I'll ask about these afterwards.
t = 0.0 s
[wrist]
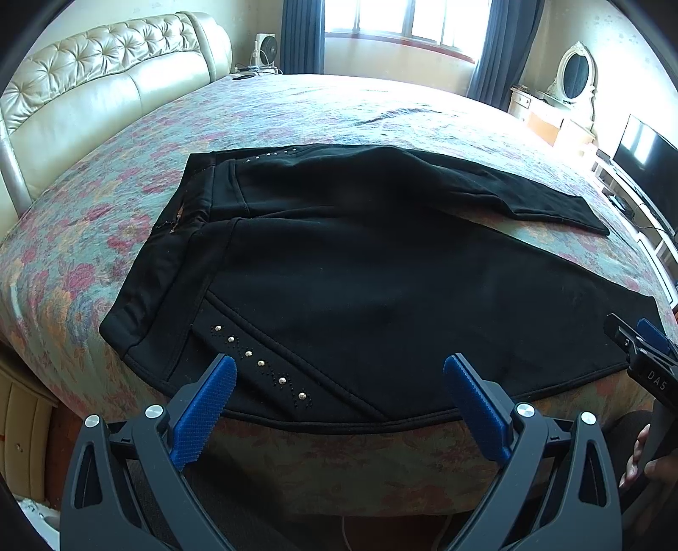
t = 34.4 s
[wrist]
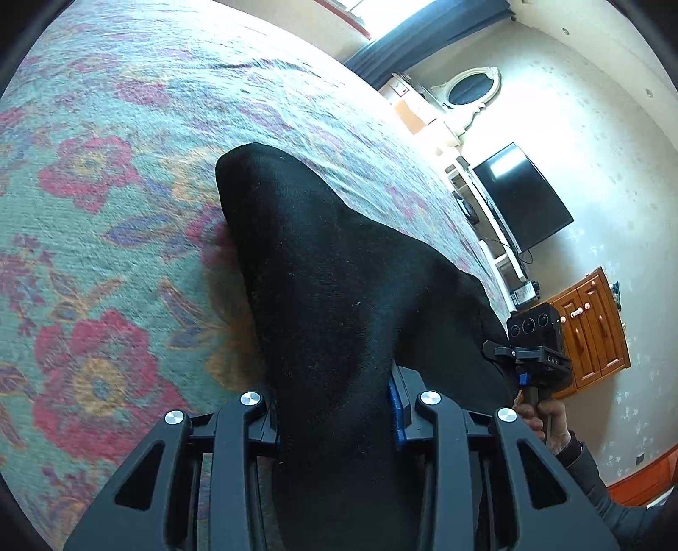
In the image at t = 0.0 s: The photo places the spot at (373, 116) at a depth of 552 millimeters.
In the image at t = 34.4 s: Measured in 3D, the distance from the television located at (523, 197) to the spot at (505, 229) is 299 millimeters.
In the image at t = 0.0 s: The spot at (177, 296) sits 201 millimeters from the camera.
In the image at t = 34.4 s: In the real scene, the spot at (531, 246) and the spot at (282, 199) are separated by 1854 millimeters, point to point.
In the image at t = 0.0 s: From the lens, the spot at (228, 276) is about 218 millimeters away.
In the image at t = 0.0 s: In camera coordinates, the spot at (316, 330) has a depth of 192 millimeters.
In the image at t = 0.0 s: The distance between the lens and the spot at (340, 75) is 2216 millimeters.
